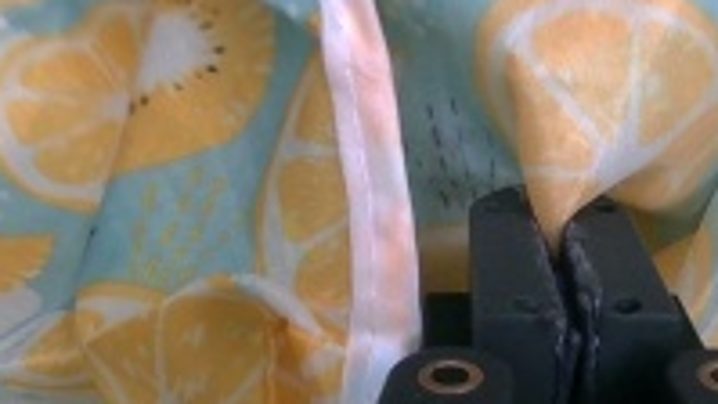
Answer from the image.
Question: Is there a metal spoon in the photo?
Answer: No, there is no metal spoon in view.

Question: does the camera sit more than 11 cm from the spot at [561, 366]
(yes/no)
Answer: no

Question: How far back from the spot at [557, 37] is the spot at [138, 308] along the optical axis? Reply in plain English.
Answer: Roughly 4 cm farther from the camera.

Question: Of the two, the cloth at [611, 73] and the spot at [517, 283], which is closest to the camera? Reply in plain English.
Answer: The closer one is the spot at [517, 283].

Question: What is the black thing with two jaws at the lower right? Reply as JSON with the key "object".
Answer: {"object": "gripper"}

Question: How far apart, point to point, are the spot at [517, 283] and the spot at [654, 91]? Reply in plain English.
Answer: Somewhere around 5 cm.

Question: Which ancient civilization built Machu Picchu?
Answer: The Inca

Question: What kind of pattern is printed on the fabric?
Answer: Orange citrus slices

